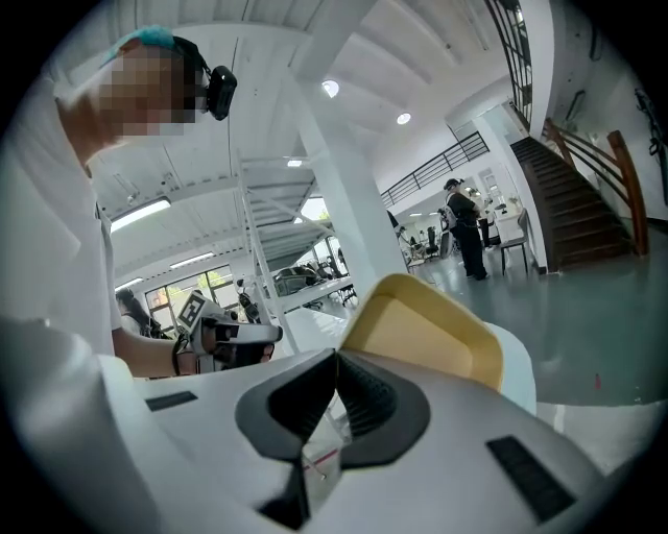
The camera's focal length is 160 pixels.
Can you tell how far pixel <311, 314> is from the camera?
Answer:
200.7 centimeters
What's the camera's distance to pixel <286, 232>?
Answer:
92.3 centimeters
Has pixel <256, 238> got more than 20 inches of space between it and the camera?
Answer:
yep
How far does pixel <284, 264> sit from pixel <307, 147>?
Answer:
153.5 centimeters
